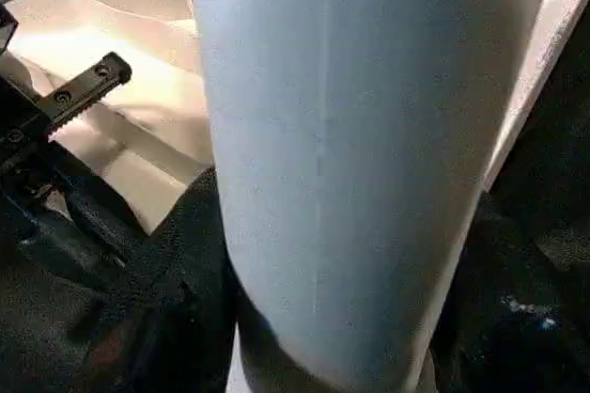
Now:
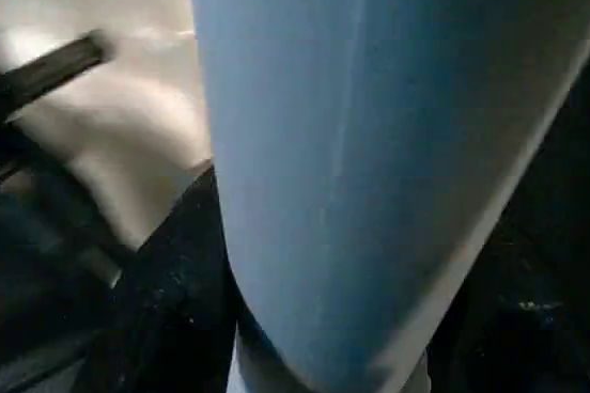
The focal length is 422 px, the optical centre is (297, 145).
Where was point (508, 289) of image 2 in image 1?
on the gripper
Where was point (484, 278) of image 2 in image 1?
on the gripper
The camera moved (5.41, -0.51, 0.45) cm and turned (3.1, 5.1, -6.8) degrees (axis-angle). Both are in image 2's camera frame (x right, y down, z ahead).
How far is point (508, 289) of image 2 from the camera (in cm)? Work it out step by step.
Match in image 1: it moves with the camera, so can't triangulate
Depth ≈ 6.5 cm
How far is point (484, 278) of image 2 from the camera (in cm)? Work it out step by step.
Match in image 1: it moves with the camera, so can't triangulate
Depth ≈ 6.7 cm
